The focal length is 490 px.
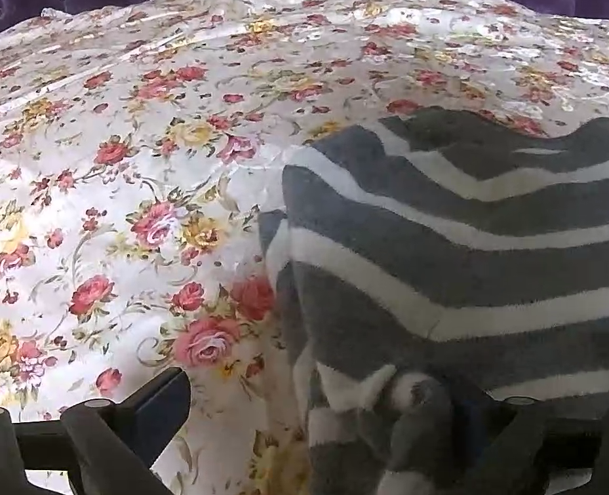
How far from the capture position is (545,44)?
1.437 feet

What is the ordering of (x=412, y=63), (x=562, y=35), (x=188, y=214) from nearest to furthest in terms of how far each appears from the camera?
(x=188, y=214) → (x=412, y=63) → (x=562, y=35)

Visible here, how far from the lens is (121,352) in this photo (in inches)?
7.78

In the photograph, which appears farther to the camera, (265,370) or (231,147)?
(231,147)

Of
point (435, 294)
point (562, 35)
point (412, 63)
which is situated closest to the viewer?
point (435, 294)

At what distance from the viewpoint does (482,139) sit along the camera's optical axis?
0.231 meters

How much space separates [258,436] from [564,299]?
0.118m

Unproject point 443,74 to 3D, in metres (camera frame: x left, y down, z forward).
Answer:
(-0.104, -0.131, 0.344)

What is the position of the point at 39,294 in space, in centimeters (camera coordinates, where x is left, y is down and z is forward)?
(13.7, 2.3, 22.7)

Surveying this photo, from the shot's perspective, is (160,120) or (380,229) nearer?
(380,229)

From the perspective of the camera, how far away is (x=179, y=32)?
0.454m

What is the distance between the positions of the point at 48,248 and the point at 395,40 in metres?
0.332

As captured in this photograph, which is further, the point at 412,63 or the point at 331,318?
the point at 412,63

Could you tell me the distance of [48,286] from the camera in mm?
229

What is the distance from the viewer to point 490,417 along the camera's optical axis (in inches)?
3.90

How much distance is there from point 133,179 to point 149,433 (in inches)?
7.52

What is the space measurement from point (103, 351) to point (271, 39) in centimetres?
30.8

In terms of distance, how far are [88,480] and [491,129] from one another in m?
0.242

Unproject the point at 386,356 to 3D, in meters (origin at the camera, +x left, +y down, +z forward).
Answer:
(-0.023, 0.031, 0.135)

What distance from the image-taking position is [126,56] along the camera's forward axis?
15.74 inches

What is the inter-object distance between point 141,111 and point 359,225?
204 millimetres

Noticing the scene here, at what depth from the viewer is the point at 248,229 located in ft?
0.783

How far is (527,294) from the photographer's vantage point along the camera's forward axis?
15.7cm
